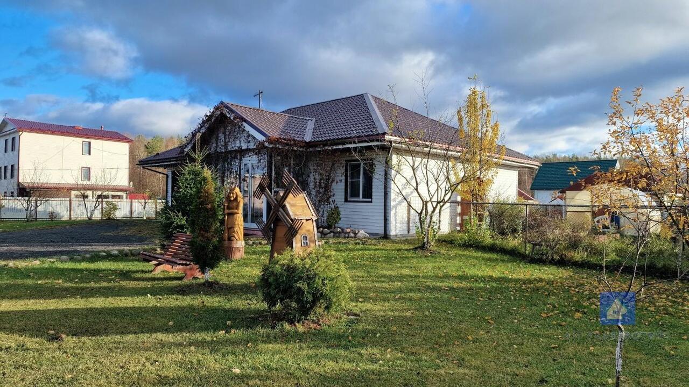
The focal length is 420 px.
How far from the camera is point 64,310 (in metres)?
6.04

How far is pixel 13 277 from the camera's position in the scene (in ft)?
26.9

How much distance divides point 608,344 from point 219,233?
601cm

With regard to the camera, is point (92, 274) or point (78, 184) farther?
point (78, 184)

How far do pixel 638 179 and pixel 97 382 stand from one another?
27.1ft

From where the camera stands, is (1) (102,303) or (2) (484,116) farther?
(2) (484,116)

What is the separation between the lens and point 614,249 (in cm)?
1092

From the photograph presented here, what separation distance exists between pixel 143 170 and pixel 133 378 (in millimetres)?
59594

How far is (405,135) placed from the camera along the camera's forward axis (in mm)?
14570

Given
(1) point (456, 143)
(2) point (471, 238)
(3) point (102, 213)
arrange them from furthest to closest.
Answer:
(3) point (102, 213), (1) point (456, 143), (2) point (471, 238)

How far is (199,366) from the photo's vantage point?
4102 mm

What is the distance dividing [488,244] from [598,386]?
363 inches

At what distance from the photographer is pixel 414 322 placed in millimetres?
5641

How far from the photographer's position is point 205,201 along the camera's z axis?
748 centimetres

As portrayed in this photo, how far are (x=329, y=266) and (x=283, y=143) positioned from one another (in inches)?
391

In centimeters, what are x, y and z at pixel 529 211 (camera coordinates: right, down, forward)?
(657, 64, 1500)

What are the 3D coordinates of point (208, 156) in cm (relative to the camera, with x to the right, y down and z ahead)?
(-587, -162, 1825)

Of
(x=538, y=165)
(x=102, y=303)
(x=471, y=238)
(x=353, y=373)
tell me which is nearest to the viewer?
(x=353, y=373)

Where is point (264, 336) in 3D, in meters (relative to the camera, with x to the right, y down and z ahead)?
(-0.95, 1.71, 5.02)

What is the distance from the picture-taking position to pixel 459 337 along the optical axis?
5117 mm

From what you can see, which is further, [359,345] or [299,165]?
[299,165]

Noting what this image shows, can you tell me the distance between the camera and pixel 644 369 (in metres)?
4.23

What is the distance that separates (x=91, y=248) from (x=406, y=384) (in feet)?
39.8
